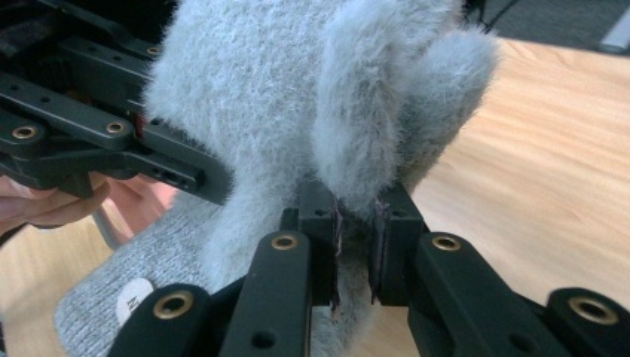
Prompt: what's the real distance point column 593, row 60 to point column 566, row 307
Report lengths in cm. Leave out the unit.
Response: 38.2

Prompt: what's the real distance point column 430, row 342 to point column 560, row 277
Report lengths in cm. Leave out the unit.
Response: 21.7

Prompt: what's the real distance point column 398, row 156 to point column 620, row 252
Report lengths in cm. Leave out the unit.
Response: 22.9

Prompt: Find the depth of point column 593, row 60. Report lengths in cm. Leave out the unit.
Response: 32.1

Prompt: Is point column 430, row 342 nearer to the camera than point column 398, row 156, or the other way round?
Response: point column 430, row 342

